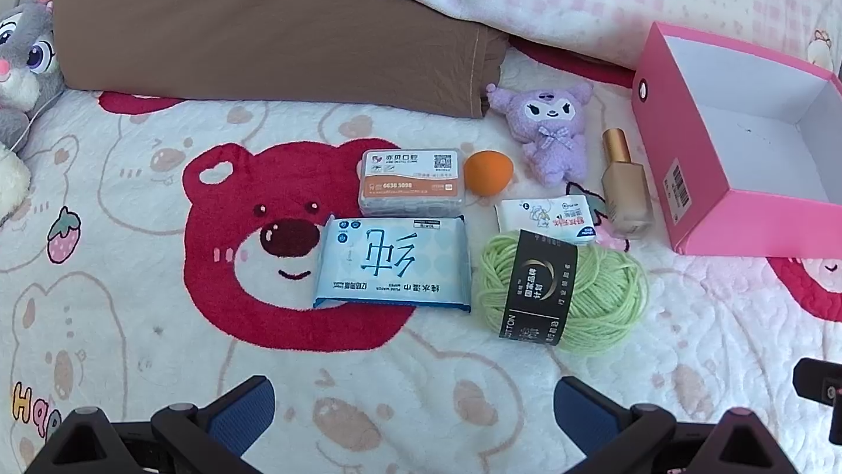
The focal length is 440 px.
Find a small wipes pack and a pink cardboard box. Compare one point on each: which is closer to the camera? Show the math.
Small wipes pack: pixel (406, 262), depth ≈ 34.7 cm
Pink cardboard box: pixel (757, 142), depth ≈ 38.2 cm
Depths: 34.7 < 38.2
Closer: small wipes pack
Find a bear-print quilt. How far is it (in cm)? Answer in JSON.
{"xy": [149, 278], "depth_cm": 37.0}
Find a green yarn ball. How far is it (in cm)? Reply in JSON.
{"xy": [611, 288], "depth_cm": 27.0}
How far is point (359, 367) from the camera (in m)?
0.326
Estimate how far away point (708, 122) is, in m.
0.399
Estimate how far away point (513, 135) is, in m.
0.391
